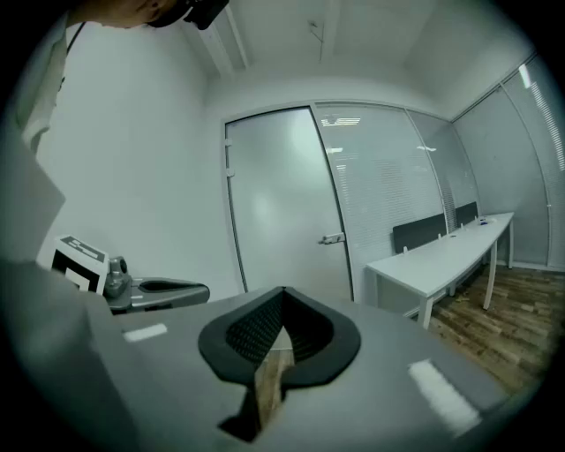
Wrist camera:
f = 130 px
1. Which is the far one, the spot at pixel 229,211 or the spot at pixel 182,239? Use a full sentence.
Of the spot at pixel 229,211 and the spot at pixel 182,239, the camera is farther from the spot at pixel 229,211.
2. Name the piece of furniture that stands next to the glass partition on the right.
a long white table
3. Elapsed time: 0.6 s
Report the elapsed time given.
0.6 s
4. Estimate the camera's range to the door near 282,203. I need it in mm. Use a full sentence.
Judging by eye, the door near 282,203 is 1011 millimeters from the camera.
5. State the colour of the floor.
The floor is brown.
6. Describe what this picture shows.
A wide-angle view of an office room with a frosted door, glass partitions, a long table and a grey surface with a dark gripper piece in the foreground.
